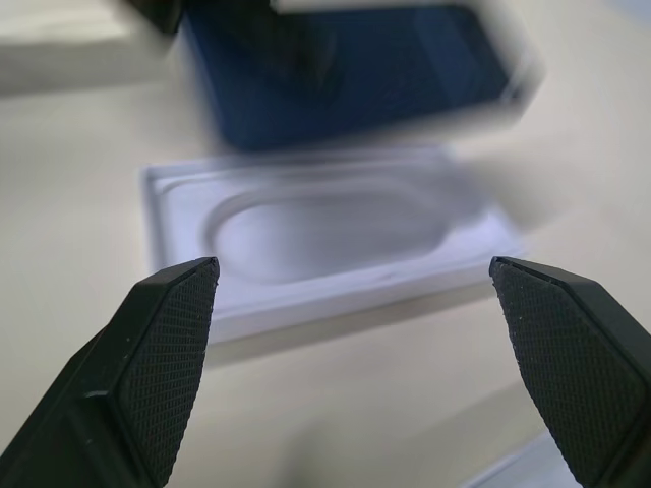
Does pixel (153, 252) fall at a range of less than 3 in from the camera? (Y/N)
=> N
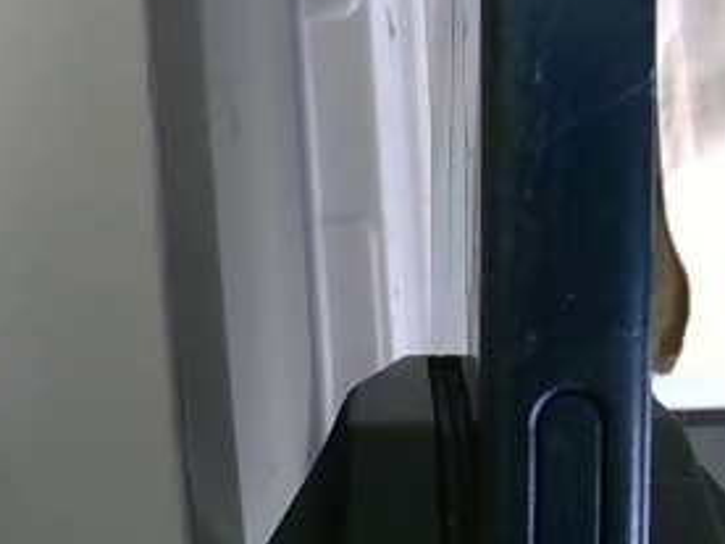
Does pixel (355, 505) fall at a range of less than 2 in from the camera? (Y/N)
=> N
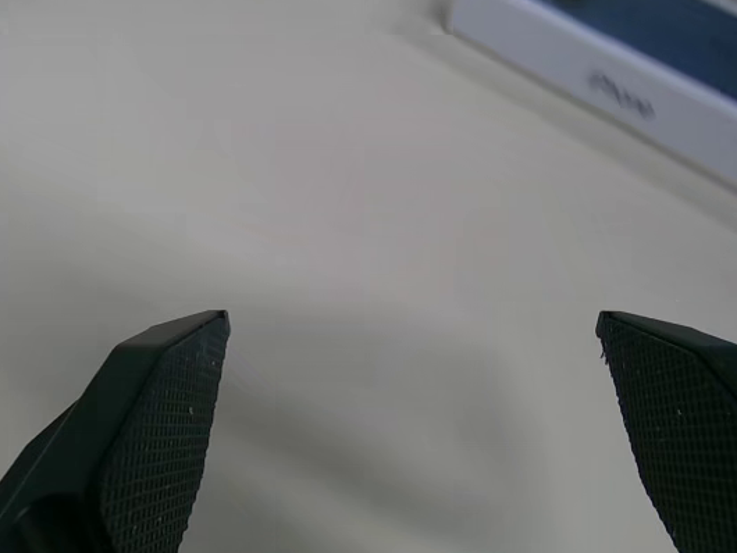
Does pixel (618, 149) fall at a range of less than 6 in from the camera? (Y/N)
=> N
